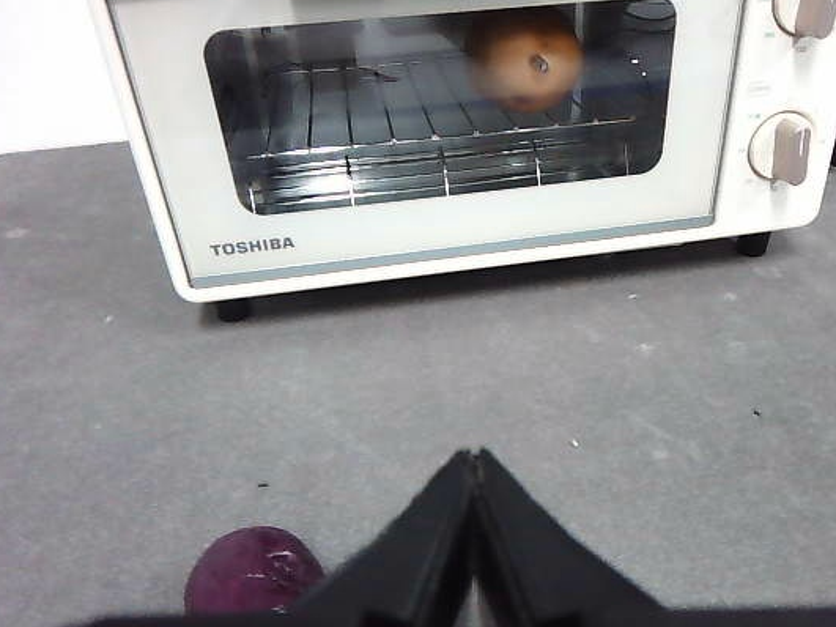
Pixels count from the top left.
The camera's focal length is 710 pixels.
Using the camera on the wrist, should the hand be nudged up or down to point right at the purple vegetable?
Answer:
In the camera picture, the jaws need to travel toward the purple vegetable by going down.
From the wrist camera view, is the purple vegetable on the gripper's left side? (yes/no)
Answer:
Yes
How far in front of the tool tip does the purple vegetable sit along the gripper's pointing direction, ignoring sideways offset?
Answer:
In the pointing direction, the distance still to close between the jaws and the purple vegetable is 6.9 cm.
